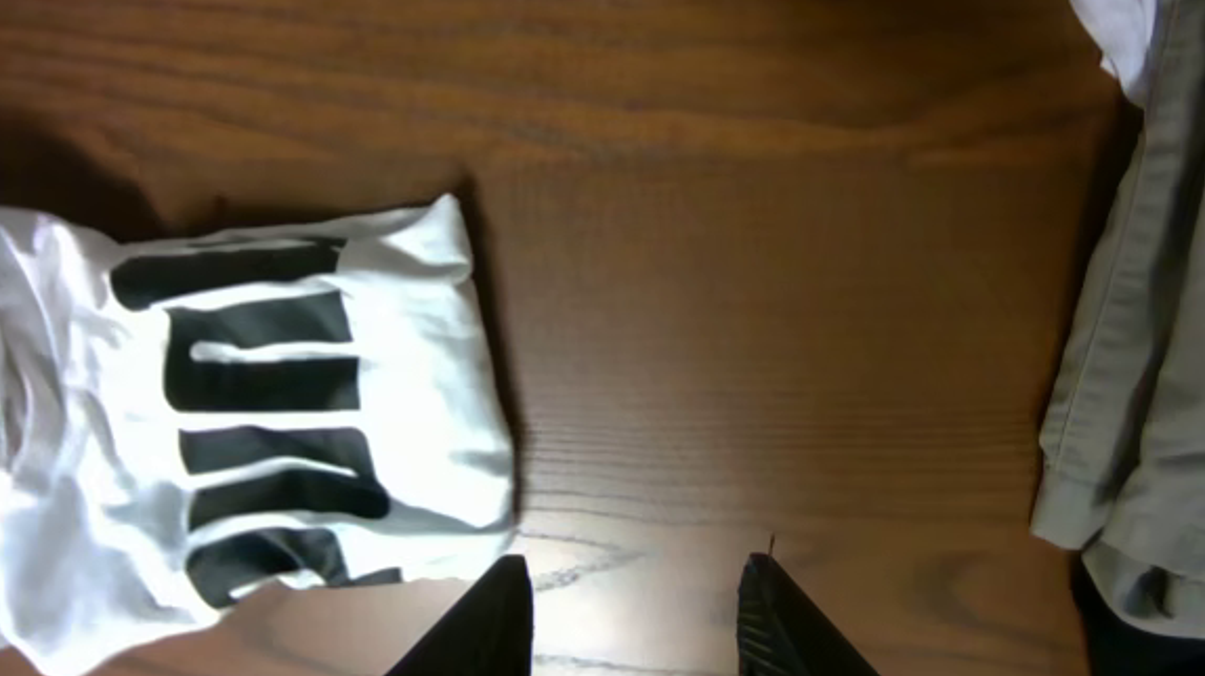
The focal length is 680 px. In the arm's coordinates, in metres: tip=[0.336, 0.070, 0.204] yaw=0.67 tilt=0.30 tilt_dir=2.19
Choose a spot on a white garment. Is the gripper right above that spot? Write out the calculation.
White garment: at (238, 429)
Going straight down, the gripper lands at: (631, 374)
Error right in the picture ~ -0.166 m
Error up in the picture ~ -0.020 m
Picture right, in the arm's axes = (cos(yaw), sin(yaw)) = (cos(0.67), sin(0.67)) = (0.784, 0.621)
Picture up, in the arm's axes = (-sin(yaw), cos(yaw)) = (-0.621, 0.784)
Move = error right * picture right + error up * picture up = -0.166 * (0.784, 0.621) + (-0.020) * (-0.621, 0.784) = (-0.118, -0.119) m
Goal = tip + move = (0.336, 0.070) + (-0.118, -0.119) = (0.218, -0.049) m
Distance to move = sqrt((-0.118)**2 + (-0.119)**2) = 0.168 m
Lined up (within 0.02 m)? 0.168 >= 0.02, so no
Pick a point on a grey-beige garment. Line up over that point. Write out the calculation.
Grey-beige garment: at (1176, 439)
Going straight down, the gripper lands at: (631, 374)
Error right in the picture ~ 0.213 m
Error up in the picture ~ -0.018 m
Picture right, in the arm's axes = (cos(yaw), sin(yaw)) = (cos(0.67), sin(0.67)) = (0.784, 0.621)
Picture up, in the arm's axes = (-sin(yaw), cos(yaw)) = (-0.621, 0.784)
Move = error right * picture right + error up * picture up = 0.213 * (0.784, 0.621) + (-0.018) * (-0.621, 0.784) = (0.178, 0.118) m
Goal = tip + move = (0.336, 0.070) + (0.178, 0.118) = (0.514, 0.188) m
Distance to move = sqrt(0.178**2 + 0.118**2) = 0.214 m
Lined up already (within 0.02 m)? 0.214 >= 0.02, so no
